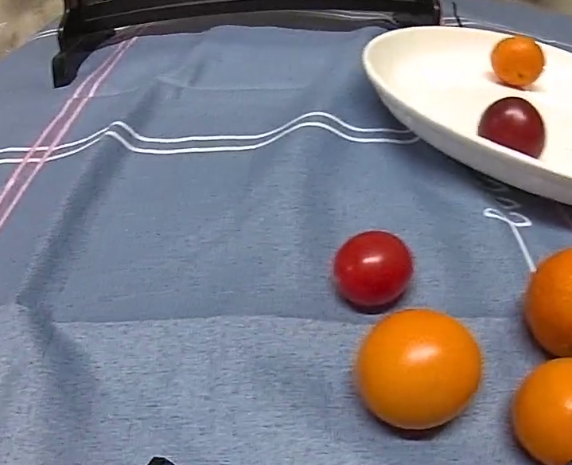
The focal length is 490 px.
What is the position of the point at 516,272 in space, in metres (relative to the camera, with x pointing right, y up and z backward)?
(0.100, -0.015, -0.196)

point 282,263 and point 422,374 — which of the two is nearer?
point 422,374

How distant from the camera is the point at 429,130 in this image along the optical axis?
0.240 m

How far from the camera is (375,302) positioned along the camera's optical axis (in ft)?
0.584

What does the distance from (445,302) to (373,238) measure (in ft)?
0.127

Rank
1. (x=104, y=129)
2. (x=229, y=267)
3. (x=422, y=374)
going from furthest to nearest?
1. (x=104, y=129)
2. (x=229, y=267)
3. (x=422, y=374)

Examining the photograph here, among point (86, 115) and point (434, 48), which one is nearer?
point (86, 115)

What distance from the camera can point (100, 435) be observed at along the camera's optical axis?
14.2 cm

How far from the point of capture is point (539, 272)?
0.157 metres

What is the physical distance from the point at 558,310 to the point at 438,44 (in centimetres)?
28.8

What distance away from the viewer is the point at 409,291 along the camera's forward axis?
189 millimetres

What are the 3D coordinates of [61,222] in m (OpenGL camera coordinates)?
(-0.112, 0.009, -0.227)

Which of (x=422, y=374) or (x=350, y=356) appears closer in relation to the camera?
(x=422, y=374)

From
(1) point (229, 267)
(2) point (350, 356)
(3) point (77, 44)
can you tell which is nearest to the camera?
(2) point (350, 356)

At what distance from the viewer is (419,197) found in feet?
0.771

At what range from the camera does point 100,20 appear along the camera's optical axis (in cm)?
44.2

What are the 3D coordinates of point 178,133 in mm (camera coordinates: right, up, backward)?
(-67, 62, -293)

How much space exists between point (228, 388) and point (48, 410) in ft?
0.211

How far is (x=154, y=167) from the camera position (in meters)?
0.262

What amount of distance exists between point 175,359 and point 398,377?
79 mm

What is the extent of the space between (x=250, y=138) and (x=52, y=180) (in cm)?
11.8

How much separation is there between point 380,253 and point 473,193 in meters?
0.092

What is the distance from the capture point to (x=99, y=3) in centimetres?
43.3
